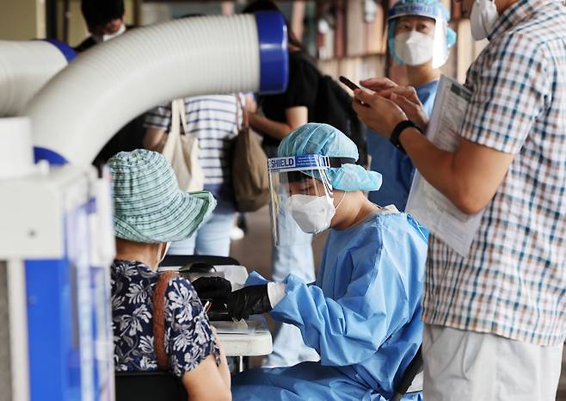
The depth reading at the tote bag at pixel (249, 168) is 4.5 m.
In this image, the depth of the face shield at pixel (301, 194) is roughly 3.3 m.
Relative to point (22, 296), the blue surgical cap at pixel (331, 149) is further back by 1.3 m.
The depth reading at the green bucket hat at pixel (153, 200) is 2.8 m.
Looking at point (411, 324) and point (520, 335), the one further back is point (411, 324).
